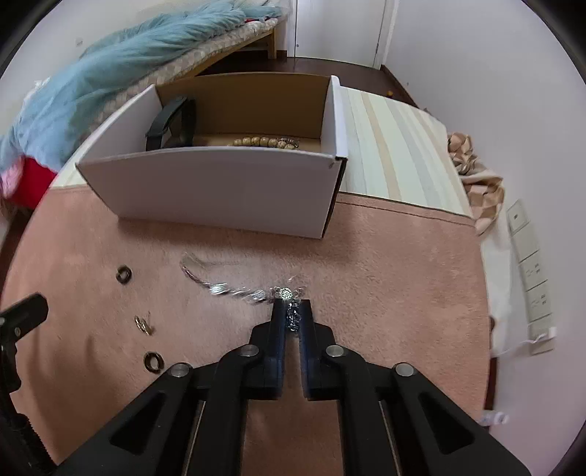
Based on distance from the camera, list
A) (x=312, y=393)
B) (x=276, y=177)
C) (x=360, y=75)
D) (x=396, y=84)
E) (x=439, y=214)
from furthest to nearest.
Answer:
(x=360, y=75) → (x=396, y=84) → (x=439, y=214) → (x=276, y=177) → (x=312, y=393)

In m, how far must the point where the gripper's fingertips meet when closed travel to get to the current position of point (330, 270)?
0.03

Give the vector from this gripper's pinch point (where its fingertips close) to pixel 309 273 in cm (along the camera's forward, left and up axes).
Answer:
(0.2, -0.9, 2.2)

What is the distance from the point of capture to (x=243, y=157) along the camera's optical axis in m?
0.10

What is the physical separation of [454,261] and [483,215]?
50.0 centimetres

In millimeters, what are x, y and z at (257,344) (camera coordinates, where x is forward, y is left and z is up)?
(83, 13, -38)

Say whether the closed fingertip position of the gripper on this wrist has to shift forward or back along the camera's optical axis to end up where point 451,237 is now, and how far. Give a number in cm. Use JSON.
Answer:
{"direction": "forward", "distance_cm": 2.0}

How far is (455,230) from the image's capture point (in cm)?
15.4

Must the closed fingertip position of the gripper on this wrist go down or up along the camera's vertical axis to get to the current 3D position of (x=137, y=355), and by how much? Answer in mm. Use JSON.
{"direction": "down", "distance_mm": 27}

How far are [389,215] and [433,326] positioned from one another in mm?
85

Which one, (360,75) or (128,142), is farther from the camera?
(360,75)

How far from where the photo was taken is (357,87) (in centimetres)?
127.9

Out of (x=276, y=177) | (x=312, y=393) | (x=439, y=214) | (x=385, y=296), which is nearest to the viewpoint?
(x=312, y=393)

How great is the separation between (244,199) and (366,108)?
0.23 m

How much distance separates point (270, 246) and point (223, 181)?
0.05 metres

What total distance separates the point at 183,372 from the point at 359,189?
6.38 inches

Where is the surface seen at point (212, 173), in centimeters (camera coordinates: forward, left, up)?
(10.5, 4.0, 3.8)

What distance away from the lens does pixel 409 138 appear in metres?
0.21

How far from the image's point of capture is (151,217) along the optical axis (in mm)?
145

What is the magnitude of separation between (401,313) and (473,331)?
6.7 centimetres

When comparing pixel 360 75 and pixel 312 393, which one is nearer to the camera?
pixel 312 393

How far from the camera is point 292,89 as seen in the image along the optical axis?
0.520 ft

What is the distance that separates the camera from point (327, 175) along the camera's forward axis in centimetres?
10.0

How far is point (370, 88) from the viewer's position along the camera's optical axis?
129.3cm

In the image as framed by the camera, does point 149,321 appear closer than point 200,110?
Yes

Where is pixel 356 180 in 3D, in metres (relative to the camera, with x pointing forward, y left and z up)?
(0.170, -0.052, 0.055)

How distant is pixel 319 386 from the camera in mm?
62
